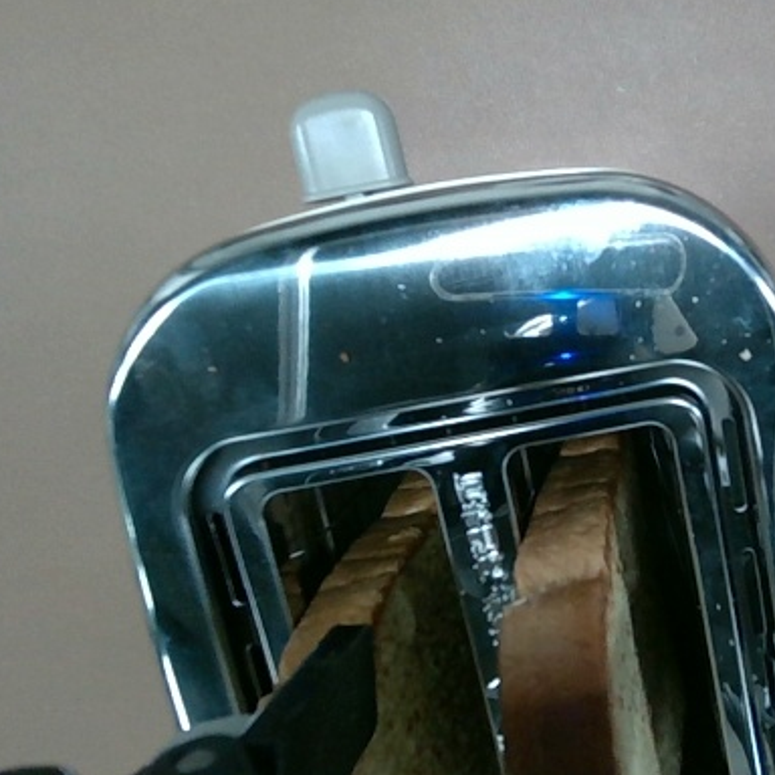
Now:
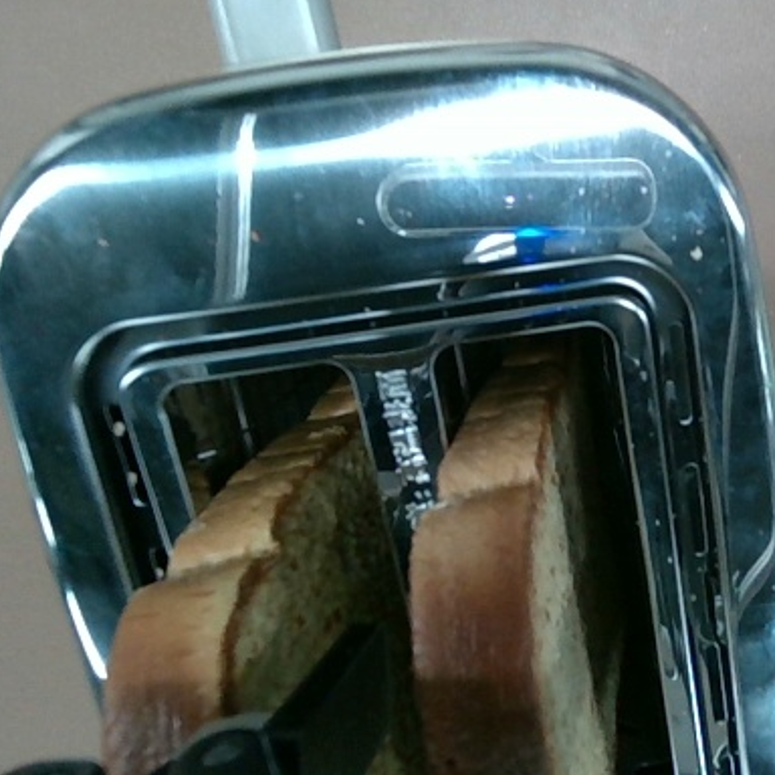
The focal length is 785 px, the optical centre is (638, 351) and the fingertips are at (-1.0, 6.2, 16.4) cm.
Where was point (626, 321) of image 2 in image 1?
[682, 419]
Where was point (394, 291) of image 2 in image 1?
[468, 401]
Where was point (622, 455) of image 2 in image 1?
[681, 542]
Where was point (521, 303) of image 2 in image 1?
[584, 407]
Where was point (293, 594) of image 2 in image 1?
[386, 700]
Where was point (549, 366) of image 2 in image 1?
[606, 455]
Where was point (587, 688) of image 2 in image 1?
[656, 769]
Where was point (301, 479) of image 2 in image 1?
[389, 586]
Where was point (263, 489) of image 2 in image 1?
[356, 598]
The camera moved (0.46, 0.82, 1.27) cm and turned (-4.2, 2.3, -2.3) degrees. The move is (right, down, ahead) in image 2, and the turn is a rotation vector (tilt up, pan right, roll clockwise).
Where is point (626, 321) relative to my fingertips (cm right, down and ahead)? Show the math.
In image 1: (682, 419)
Lens distortion: small
Corrected for the turn = (682, 419) rotated by (4.2, -2.3, 2.3) degrees = (649, 362)
Disparity in y = 362 - 321 = 41 px
Pixels from centre = 362 - 351 = 11 px
Depth = (focal length × move down - pixels from centre × move ahead) / disparity = (785 × 0.82 - 11 × 1.27) / 41 = (643.7 - 13.97) / 41 = 629.73 / 41 = 15.4 cm
Right of the camera = (x - centre x) × depth / focal length = (626 - 638) × 15.4 / 785 = -0.2 cm
Down from the camera = (y - centre y) × depth / focal length = (321 - 351) × 15.4 / 785 = -0.6 cm
Offset = (right, down, depth) - fingertips = (-0.2, -0.6, 15.4) - (-1.0, 6.2, 16.4) = (0.8, -6.8, -1.0) cm
Between the fingers? no
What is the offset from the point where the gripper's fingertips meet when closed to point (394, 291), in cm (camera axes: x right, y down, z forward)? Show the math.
In image 1: (468, 401)
Lens distortion: small
Corrected for the turn = (468, 401) rotated by (4.2, -2.3, 2.3) degrees = (434, 336)
Disparity in y = 336 - 291 = 45 px
Pixels from centre = 336 - 351 = -15 px
Depth = (focal length × move down - pixels from centre × move ahead) / disparity = (785 × 0.82 - (-15) × 1.27) / 45 = (643.7 - (-19.05)) / 45 = 662.75 / 45 = 14.7 cm
Right of the camera = (x - centre x) × depth / focal length = (394 - 638) × 14.7 / 785 = -4.6 cm
Down from the camera = (y - centre y) × depth / focal length = (291 - 351) × 14.7 / 785 = -1.1 cm
Offset = (right, down, depth) - fingertips = (-4.6, -1.1, 14.7) - (-1.0, 6.2, 16.4) = (-3.6, -7.3, -1.7) cm
Between the fingers? no
